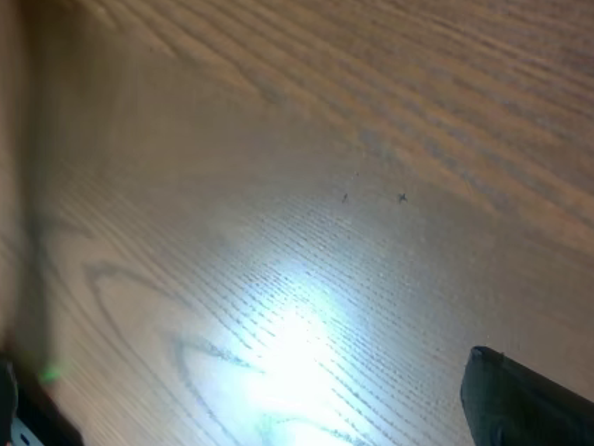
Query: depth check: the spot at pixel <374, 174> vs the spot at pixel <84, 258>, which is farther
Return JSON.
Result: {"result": "spot at pixel <84, 258>"}
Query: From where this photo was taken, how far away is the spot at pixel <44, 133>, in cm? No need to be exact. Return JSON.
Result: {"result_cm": 43}
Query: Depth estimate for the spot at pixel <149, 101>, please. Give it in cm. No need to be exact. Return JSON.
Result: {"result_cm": 38}
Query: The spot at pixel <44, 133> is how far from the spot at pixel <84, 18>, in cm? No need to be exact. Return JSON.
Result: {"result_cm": 12}
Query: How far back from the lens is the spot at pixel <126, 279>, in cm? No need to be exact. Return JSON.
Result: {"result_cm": 40}
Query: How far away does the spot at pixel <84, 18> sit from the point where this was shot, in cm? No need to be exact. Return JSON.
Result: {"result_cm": 40}
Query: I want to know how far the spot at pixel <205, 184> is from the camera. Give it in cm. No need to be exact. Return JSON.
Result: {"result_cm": 37}
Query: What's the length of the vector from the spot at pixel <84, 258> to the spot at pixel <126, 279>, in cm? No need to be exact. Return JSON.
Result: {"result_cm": 6}
